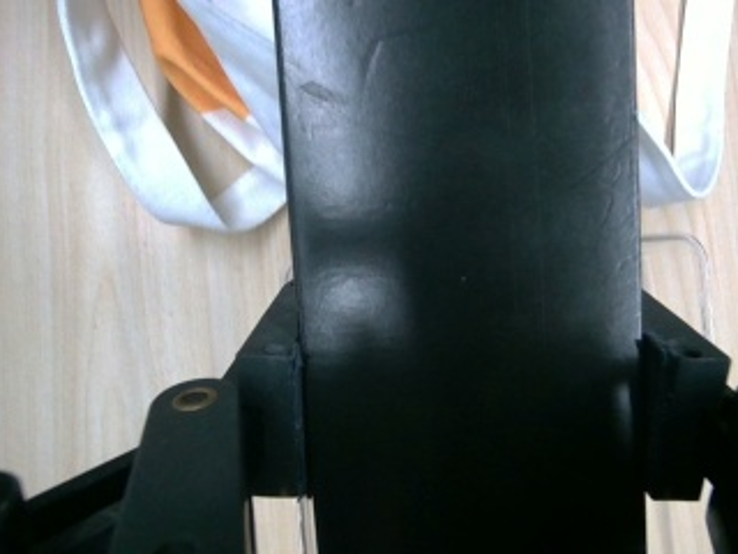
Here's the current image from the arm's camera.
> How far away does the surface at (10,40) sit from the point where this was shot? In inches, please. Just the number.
9.3
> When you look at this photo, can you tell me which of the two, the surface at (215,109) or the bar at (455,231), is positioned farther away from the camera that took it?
surface at (215,109)
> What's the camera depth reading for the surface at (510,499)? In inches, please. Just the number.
2.9
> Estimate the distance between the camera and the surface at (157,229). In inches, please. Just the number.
9.3
